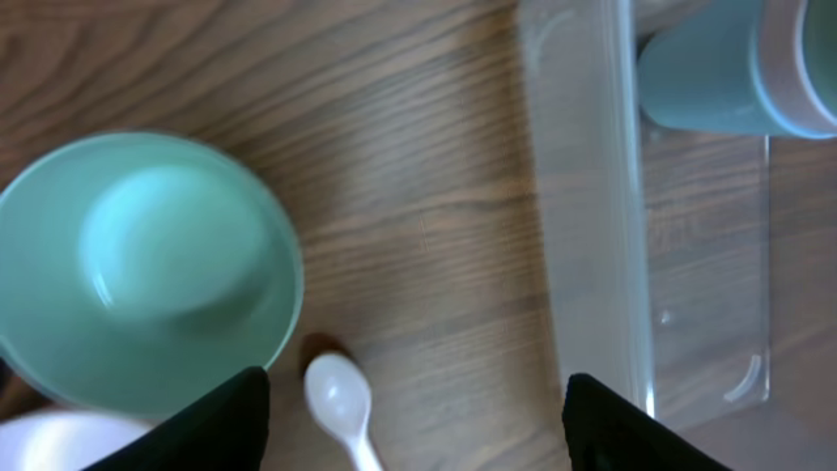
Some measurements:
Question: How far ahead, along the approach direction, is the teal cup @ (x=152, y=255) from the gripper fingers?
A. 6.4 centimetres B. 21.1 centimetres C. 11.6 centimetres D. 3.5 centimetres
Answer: C

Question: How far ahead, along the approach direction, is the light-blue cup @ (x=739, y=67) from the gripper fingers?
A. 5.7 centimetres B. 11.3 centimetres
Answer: B

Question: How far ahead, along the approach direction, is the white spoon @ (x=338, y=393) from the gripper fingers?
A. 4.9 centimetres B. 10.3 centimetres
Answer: B

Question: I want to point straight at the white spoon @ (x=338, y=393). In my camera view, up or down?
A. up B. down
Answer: B

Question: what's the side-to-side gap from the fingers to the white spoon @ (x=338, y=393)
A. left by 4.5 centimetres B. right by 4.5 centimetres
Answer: A

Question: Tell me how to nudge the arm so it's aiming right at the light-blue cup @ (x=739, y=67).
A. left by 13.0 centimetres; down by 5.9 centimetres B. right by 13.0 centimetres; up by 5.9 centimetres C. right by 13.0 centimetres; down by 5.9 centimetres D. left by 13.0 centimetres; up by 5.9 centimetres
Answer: B

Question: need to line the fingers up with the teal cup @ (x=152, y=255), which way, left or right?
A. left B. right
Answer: A

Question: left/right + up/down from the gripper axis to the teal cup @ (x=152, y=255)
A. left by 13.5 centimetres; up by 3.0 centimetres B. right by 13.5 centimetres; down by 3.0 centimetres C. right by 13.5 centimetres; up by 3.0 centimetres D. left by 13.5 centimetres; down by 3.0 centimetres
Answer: D

